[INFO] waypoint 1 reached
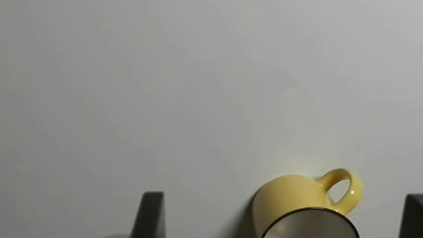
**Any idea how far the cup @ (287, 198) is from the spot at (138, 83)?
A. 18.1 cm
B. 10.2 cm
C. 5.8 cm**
A. 18.1 cm

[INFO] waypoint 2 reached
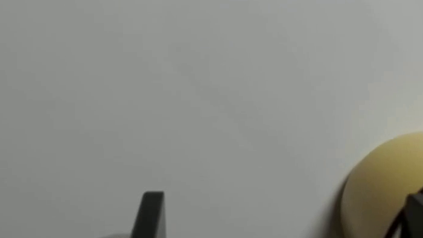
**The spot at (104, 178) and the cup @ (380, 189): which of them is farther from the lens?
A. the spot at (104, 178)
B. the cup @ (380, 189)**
A. the spot at (104, 178)

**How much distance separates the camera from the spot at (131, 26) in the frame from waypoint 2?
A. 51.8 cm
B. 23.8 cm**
B. 23.8 cm

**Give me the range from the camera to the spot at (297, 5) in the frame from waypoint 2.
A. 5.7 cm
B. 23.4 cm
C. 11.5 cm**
B. 23.4 cm

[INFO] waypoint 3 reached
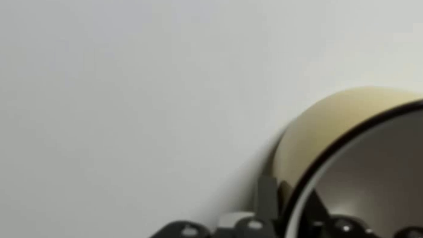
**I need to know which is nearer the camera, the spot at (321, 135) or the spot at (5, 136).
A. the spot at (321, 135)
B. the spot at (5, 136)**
A. the spot at (321, 135)

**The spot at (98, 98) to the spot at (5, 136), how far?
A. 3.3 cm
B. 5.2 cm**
B. 5.2 cm

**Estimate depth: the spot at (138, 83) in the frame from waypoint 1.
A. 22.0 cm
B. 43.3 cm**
B. 43.3 cm

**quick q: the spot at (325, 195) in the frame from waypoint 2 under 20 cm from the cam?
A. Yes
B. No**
B. No

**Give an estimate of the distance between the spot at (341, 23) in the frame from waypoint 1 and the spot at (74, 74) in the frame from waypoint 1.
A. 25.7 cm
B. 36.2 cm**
A. 25.7 cm

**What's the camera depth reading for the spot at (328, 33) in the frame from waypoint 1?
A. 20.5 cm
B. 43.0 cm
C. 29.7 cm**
B. 43.0 cm

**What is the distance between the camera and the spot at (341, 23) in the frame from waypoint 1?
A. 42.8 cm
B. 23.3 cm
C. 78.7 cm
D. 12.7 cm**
A. 42.8 cm

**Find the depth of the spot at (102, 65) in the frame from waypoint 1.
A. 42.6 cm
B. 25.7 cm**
A. 42.6 cm

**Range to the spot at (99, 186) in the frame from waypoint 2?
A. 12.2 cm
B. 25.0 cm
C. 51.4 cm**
B. 25.0 cm

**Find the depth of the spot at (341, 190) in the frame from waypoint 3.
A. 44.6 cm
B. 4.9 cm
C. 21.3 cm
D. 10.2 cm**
C. 21.3 cm

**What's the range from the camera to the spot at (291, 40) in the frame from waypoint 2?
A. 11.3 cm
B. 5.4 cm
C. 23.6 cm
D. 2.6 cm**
C. 23.6 cm

